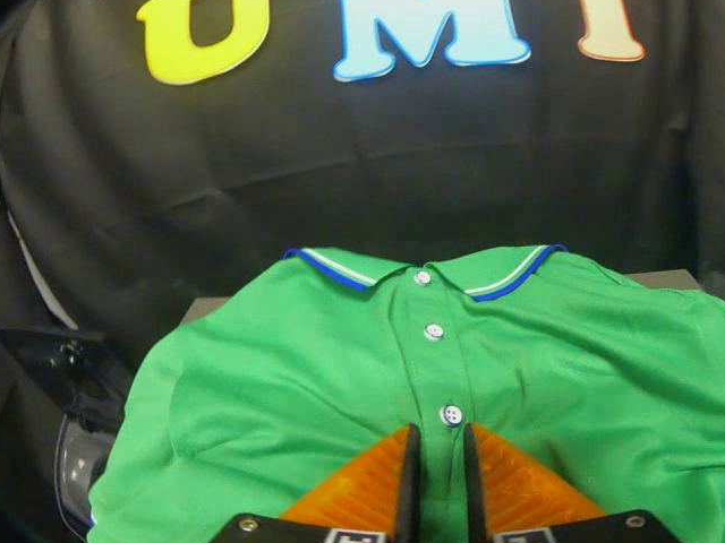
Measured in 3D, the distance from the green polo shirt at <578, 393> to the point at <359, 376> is 10.6 centimetres.
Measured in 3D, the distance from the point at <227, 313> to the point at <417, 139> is 55.0 centimetres.
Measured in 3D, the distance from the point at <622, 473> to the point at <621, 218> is 77.9 centimetres.
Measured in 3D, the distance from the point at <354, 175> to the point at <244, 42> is 40.9 centimetres.
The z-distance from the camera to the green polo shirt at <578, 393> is 14.2 centimetres.
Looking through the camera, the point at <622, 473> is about 10.0 centimetres away.
